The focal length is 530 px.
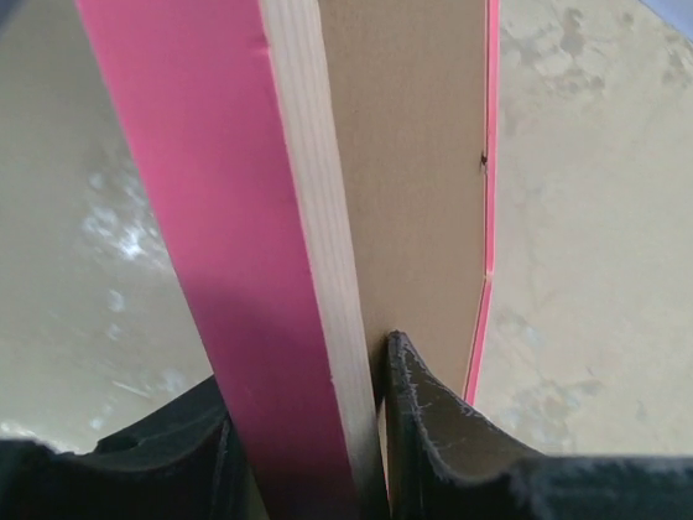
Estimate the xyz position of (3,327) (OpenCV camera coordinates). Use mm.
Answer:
(-240, 47, 378)

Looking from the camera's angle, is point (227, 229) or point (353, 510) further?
point (353, 510)

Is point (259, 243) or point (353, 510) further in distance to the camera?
point (353, 510)

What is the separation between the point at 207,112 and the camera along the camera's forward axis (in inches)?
2.31

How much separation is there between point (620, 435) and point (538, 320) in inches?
5.47

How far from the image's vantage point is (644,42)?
518 mm

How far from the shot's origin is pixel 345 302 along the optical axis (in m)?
0.078

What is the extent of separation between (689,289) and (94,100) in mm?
563

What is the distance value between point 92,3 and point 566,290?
1.602ft

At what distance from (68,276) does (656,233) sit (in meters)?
0.521

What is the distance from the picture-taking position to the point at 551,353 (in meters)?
0.476

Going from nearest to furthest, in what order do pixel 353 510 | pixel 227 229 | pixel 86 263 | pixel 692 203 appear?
pixel 227 229 → pixel 353 510 → pixel 86 263 → pixel 692 203

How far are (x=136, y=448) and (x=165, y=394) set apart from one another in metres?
0.352

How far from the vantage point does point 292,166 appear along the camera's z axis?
0.201 feet

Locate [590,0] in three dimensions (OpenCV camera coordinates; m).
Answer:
(0.240, -0.254, 0.506)

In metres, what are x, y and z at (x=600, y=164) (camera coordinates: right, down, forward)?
(0.244, -0.092, 0.498)

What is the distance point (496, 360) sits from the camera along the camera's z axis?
1.518ft

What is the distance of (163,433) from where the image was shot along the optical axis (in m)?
0.079

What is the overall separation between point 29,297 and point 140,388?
0.331 feet

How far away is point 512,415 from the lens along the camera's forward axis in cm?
46.4

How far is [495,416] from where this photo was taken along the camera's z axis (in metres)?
0.461

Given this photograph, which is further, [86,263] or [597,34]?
[597,34]

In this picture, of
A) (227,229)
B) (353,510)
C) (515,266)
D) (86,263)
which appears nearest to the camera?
(227,229)
